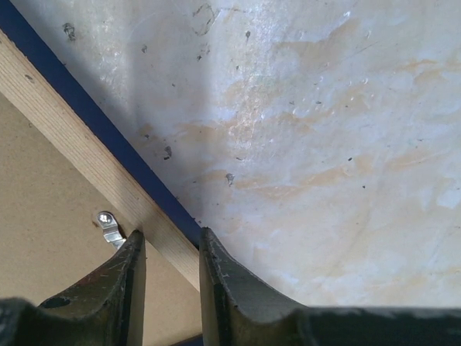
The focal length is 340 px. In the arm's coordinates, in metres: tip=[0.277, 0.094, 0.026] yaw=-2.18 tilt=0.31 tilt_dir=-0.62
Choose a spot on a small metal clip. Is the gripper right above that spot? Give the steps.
Small metal clip: at (113, 236)
Going straight down, the gripper lands at: (174, 234)
Offset right in the image ~ -0.028 m
Offset up in the image ~ -0.002 m
Image right, in the arm's axes = (cos(yaw), sin(yaw)) = (cos(-2.18), sin(-2.18)) = (-0.572, -0.820)
Image up, in the arm's axes = (-sin(yaw), cos(yaw)) = (0.820, -0.572)
Move = offset right * image right + offset up * image up = -0.028 * (-0.572, -0.820) + (-0.002) * (0.820, -0.572) = (0.014, 0.024) m
Goal = tip + move = (0.277, 0.094) + (0.014, 0.024) = (0.291, 0.118) m
Distance to move = sqrt(0.014**2 + 0.024**2) = 0.028 m
Lined up (within 0.02 m)? 0.028 >= 0.02, so no
